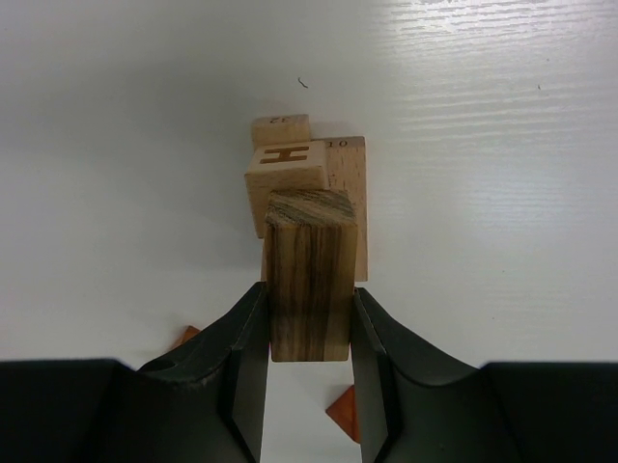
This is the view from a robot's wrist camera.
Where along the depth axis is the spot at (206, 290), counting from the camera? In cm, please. 23.3
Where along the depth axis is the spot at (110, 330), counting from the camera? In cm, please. 25.9
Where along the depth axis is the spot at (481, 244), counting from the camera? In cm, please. 20.0
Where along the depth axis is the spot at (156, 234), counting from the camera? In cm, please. 21.2
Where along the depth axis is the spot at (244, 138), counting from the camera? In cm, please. 17.9
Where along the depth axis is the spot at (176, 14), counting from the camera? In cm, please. 15.2
